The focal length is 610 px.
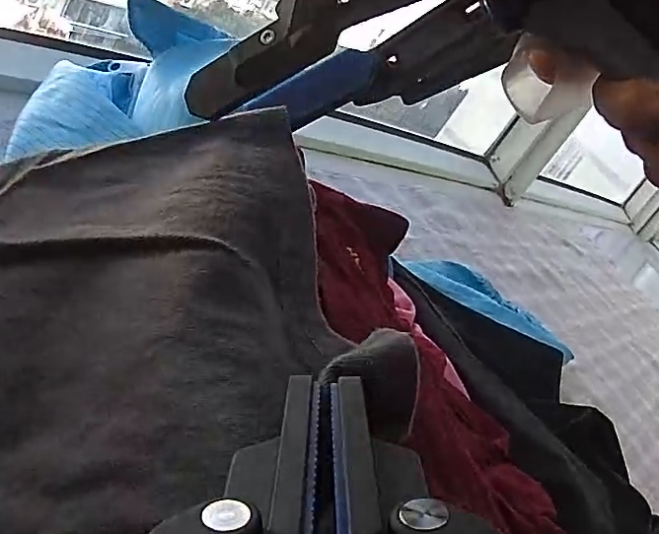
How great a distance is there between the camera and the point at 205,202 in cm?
15.3

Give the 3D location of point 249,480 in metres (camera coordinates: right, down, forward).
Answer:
(-0.012, 0.032, 0.087)

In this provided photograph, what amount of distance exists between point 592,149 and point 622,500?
810 mm

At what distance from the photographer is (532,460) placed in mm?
245

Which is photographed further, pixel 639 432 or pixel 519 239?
pixel 519 239

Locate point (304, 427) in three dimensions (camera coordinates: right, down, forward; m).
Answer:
(-0.004, 0.027, 0.100)

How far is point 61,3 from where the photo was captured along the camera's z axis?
340 millimetres

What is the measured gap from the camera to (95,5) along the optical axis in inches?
13.97

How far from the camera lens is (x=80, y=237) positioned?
0.493 ft

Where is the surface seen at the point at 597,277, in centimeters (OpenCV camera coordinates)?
(35.4, 1.7, 75.0)

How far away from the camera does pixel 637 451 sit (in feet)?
1.44

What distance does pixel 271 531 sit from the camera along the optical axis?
0.251 ft

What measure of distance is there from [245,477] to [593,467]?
0.27 m

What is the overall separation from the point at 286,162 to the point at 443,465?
10.9cm

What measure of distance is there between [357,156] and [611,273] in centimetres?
46.8

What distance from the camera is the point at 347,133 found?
56.0 centimetres

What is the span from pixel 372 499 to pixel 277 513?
1.4 centimetres

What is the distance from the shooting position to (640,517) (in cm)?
26.6

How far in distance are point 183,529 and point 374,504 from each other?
0.087 feet
